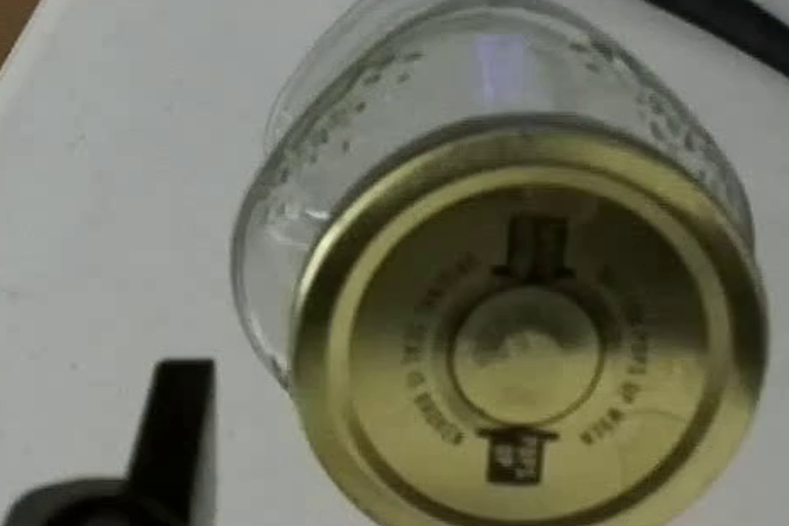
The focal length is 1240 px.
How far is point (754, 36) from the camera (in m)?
0.32
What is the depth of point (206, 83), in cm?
33.8
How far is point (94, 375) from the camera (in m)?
0.36
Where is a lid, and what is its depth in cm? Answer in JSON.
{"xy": [531, 330], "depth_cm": 15.9}
